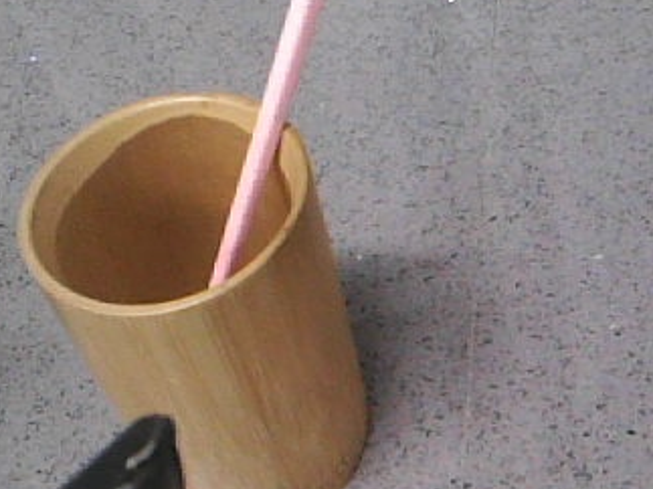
depth to the spot at (253,390) - 278 mm.
point-to-point distance the spot at (455,395)–the spot at (253,390) - 115 mm.
the spot at (607,479) distance from lens - 339 mm.
the spot at (326,197) ↔ the spot at (221,158) distance - 139 mm.
the spot at (142,455) depth value - 102 mm.
